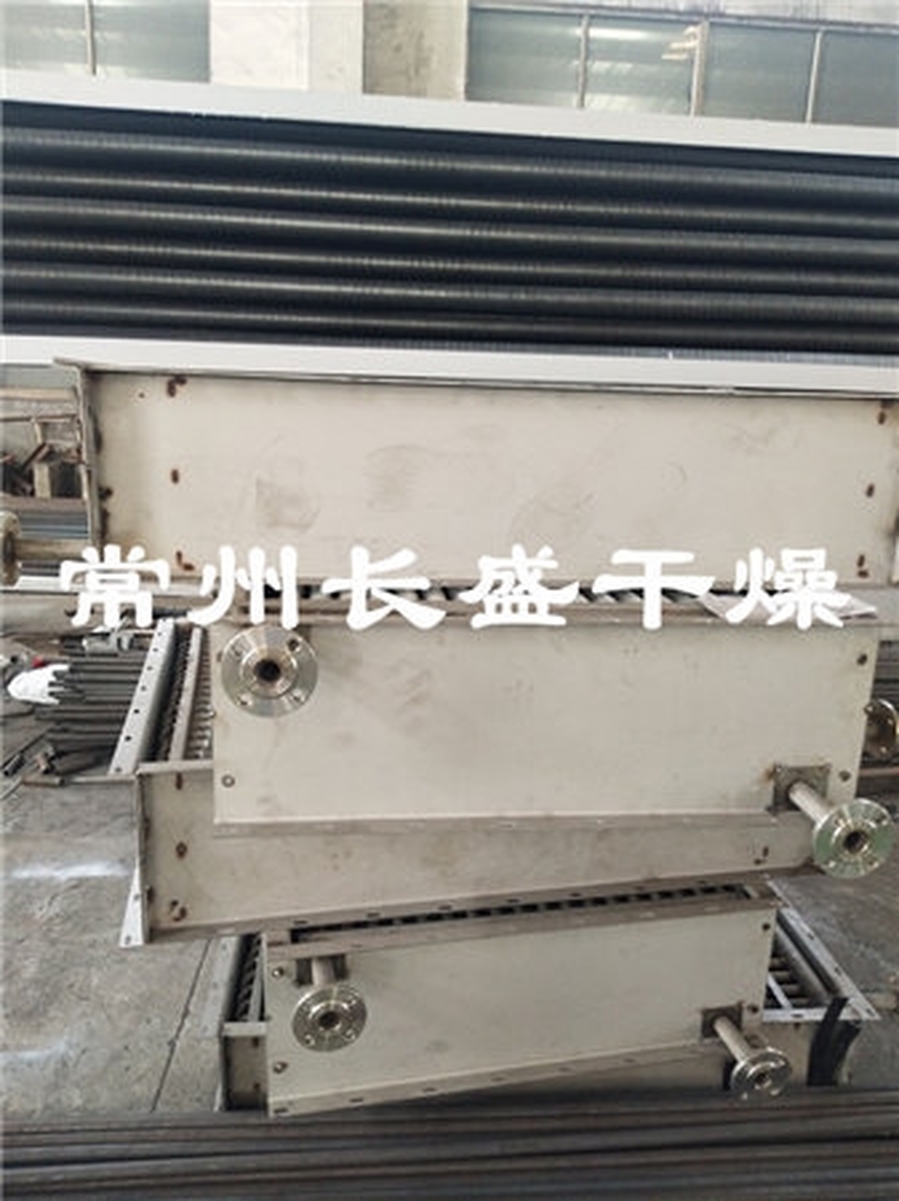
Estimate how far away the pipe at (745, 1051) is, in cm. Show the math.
Edges: (709, 1022), (790, 1077)
Actual size ~ 19.1 cm
Size in the image = sqrt((790 - 709)**2 + (1077 - 1022)**2) = 98 px
Focal length ~ 900 px
Depth = focal length * actual size / size in the image = 900 * 19.1 / 98 = 175.4 cm
